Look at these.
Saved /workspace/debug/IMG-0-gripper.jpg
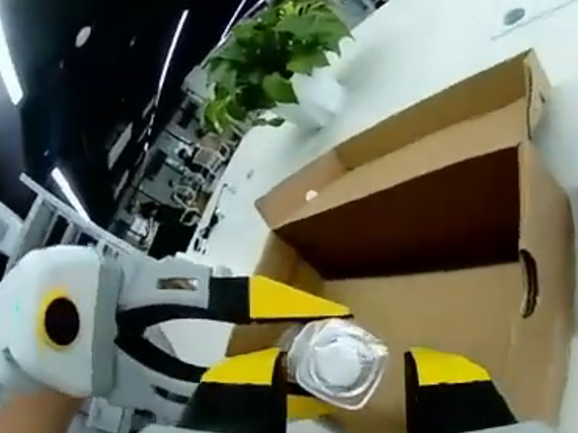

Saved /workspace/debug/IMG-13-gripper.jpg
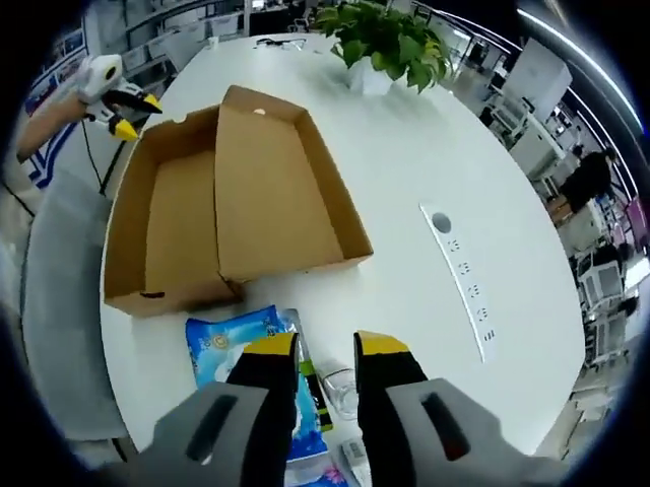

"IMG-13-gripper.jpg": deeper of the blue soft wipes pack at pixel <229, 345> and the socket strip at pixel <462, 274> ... The socket strip.
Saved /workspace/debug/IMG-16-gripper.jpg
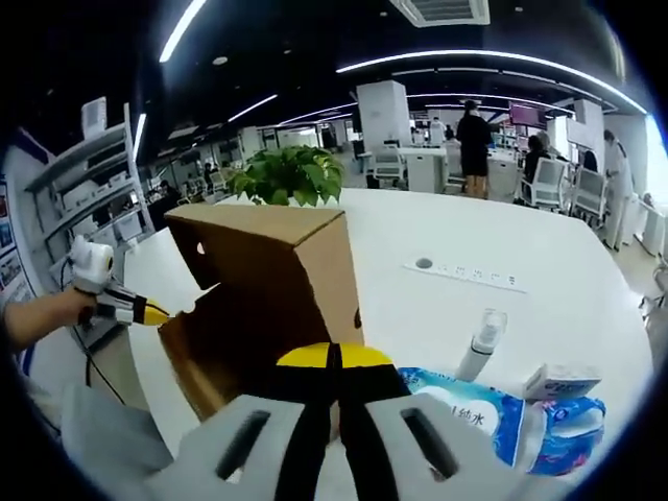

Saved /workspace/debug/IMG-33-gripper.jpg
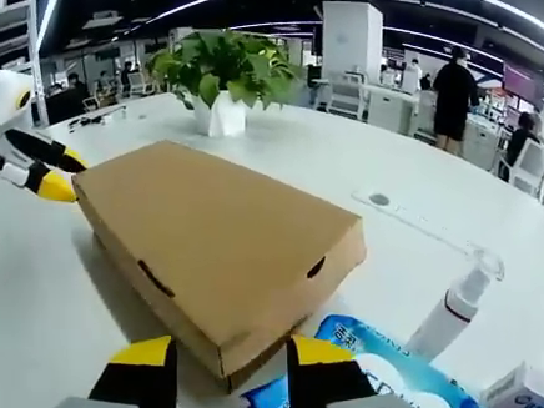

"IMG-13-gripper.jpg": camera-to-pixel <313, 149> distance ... 0.3 metres.
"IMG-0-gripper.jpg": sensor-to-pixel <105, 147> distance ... 5.0 metres.
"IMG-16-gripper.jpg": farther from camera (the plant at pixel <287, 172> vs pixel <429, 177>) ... Pixel <429, 177>.
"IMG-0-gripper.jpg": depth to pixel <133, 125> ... 5.7 metres.
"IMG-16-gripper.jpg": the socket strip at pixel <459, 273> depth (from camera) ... 0.4 metres.
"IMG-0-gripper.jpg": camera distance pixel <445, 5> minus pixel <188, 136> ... -5.7 metres.
